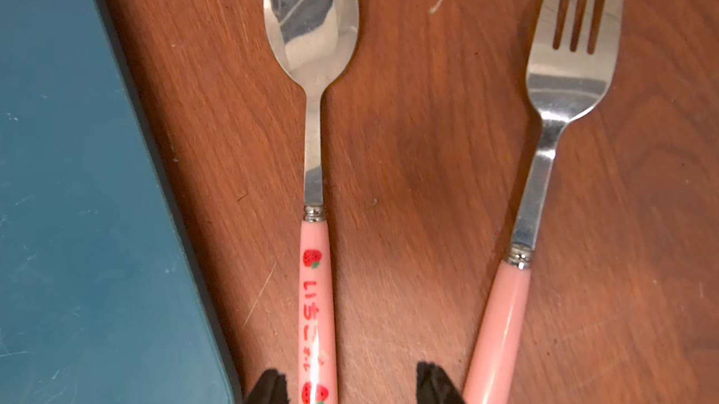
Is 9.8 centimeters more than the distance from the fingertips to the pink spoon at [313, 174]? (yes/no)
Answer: yes
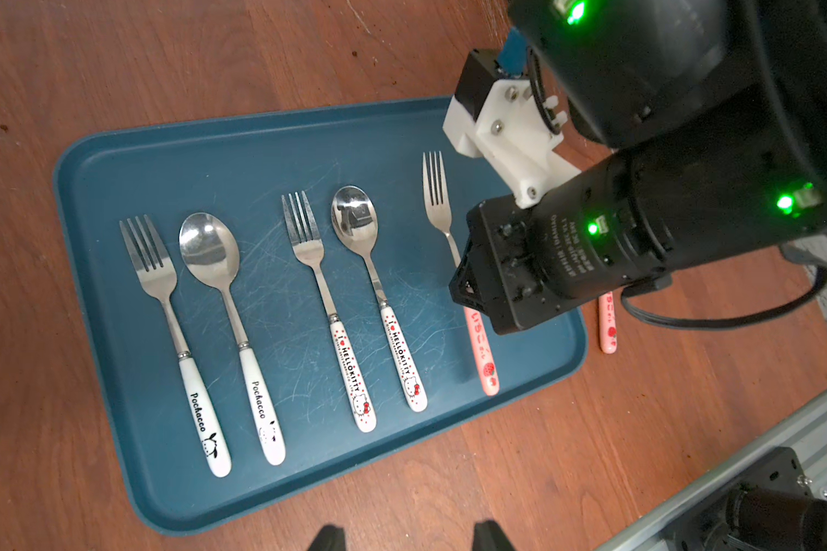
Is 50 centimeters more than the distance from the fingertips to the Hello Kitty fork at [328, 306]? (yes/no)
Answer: yes
